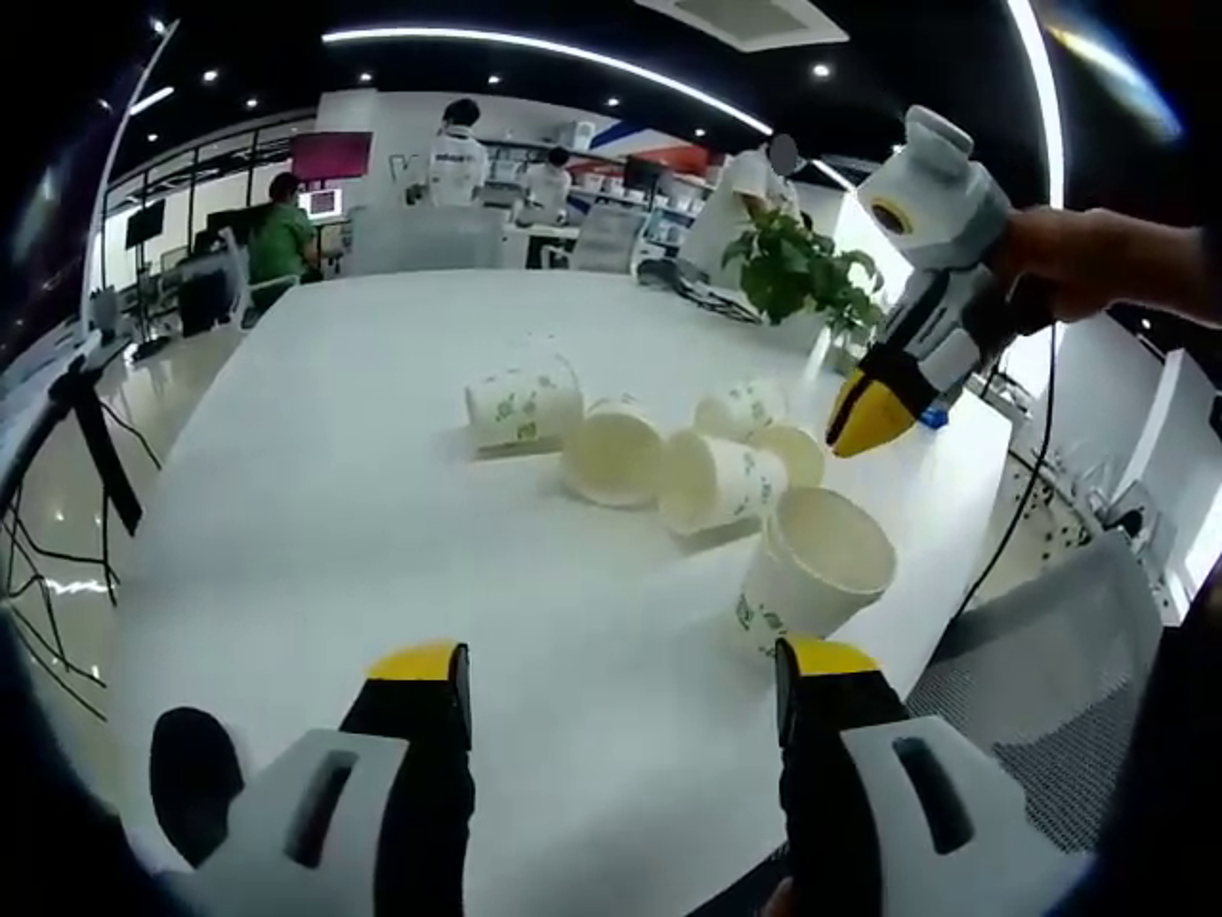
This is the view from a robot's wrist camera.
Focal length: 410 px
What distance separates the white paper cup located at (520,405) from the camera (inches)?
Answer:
12 in
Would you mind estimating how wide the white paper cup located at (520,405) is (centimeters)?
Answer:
6 cm
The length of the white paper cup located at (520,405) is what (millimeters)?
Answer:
92 mm
